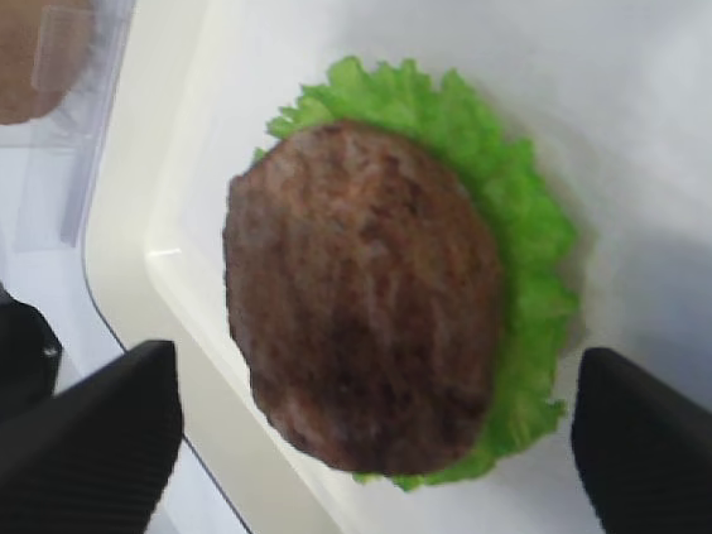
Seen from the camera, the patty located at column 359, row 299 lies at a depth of 14cm.
